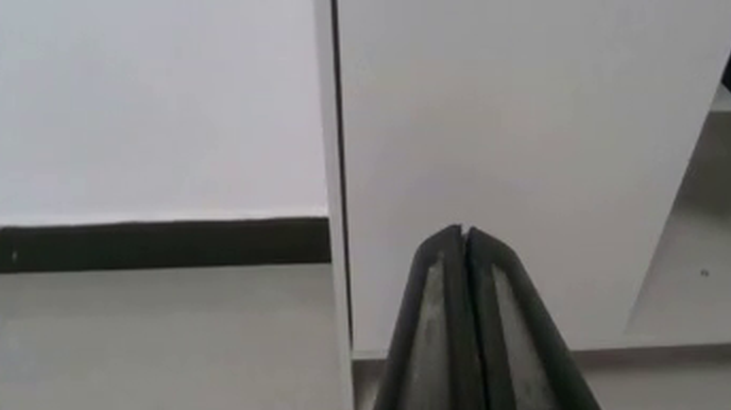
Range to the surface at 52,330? About 67.5 centimetres.
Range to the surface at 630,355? About 63.4 centimetres.
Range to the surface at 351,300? About 46.9 centimetres.
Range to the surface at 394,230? About 42.8 centimetres.
